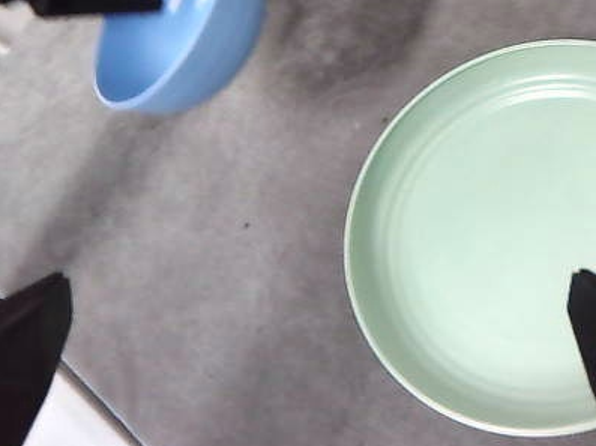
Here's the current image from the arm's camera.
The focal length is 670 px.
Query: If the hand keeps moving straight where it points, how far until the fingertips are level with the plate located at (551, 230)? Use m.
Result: 0.195
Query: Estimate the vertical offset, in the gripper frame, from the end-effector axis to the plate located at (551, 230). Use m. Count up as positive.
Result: -0.098
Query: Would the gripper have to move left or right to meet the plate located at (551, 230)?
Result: right
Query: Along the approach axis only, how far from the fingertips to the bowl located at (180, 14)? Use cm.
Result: 35.1
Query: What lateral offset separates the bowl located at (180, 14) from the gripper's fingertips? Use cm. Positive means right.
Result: -9.4
